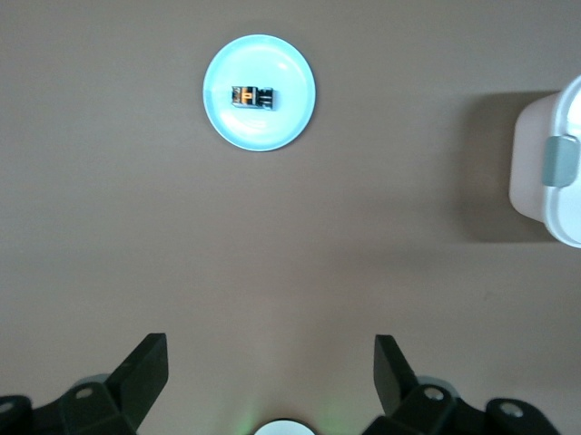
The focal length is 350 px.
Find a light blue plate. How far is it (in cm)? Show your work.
Position in the image: (260, 61)
Edge pixels: (259, 34), (259, 150)
Apparent size = 150 − 34 = 116 px
True size ≈ 18.6 cm
Distance = focal length × true size / apparent size = 350 × 18.6 / 116 = 56.1 cm
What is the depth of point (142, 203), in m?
0.64
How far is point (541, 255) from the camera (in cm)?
63.4
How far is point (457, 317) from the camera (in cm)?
66.1
